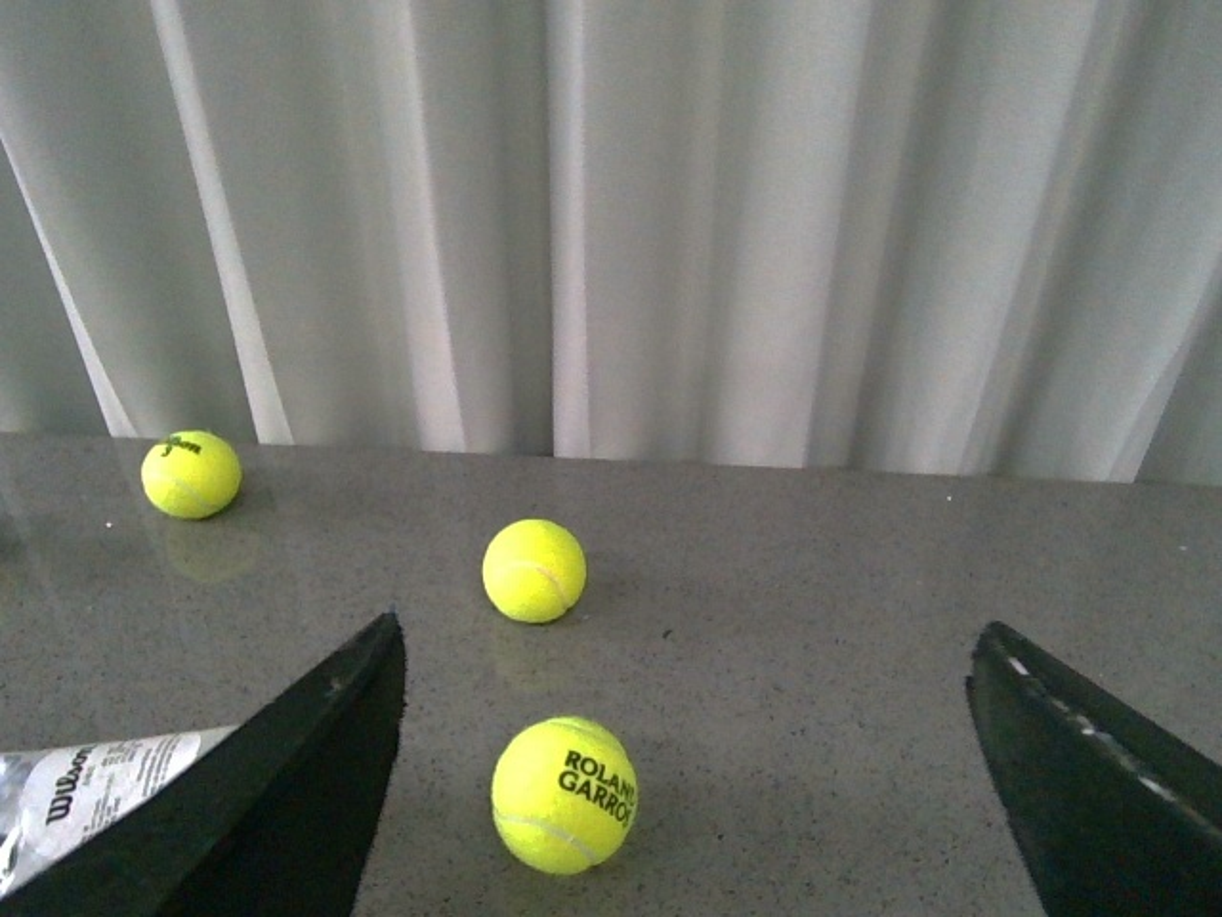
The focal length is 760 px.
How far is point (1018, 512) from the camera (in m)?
0.640
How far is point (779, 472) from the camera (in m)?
0.688
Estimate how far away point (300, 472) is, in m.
0.662
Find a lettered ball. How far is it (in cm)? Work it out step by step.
Position in the image: (566, 793)
Edge pixels: (535, 726), (592, 864)
Size in pixels = sqrt((592 - 535)^2 + (864 - 726)^2) = 149 px
True size ≈ 6.1 cm
Distance from the camera = focal length * true size / size in pixels = 760 * 6.1 / 149 = 31.1 cm
